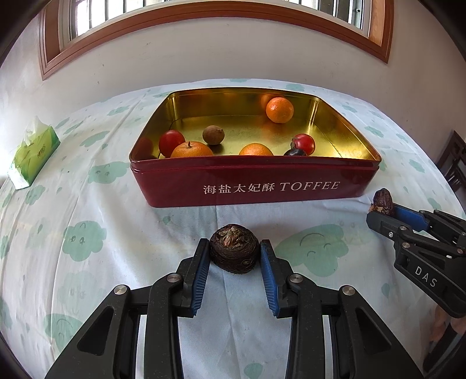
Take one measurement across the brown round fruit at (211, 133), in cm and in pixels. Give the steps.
True span ≈ 2.5 cm
Opposite edges: (205, 127), (221, 142)
Apparent span = sqrt((221 - 205)^2 + (142 - 127)^2) = 22 px
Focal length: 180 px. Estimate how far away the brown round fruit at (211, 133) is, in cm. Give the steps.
Distance from the camera = focal length * true span / apparent span = 180 * 2.5 / 22 = 20.5 cm
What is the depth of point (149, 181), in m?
0.127
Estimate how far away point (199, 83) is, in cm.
40.1
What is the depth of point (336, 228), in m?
0.140
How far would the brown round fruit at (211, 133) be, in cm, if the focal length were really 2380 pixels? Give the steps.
Distance from the camera = focal length * true span / apparent span = 2380 * 2.5 / 22 = 270.5 cm
